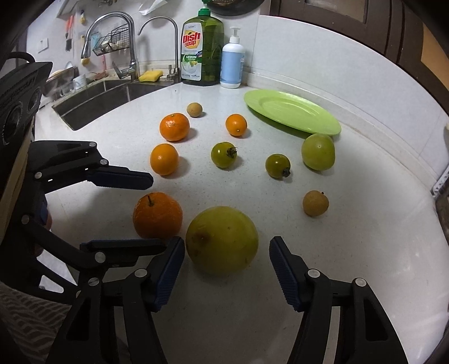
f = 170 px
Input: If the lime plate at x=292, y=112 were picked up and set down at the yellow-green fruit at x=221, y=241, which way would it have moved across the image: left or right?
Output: Left.
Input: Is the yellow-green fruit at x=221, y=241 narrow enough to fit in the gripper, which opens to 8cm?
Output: Yes.
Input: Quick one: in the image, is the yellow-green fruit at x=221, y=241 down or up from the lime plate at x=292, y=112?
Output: Down.
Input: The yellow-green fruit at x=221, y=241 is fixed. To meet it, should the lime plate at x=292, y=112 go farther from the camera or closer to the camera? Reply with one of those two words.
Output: Closer.
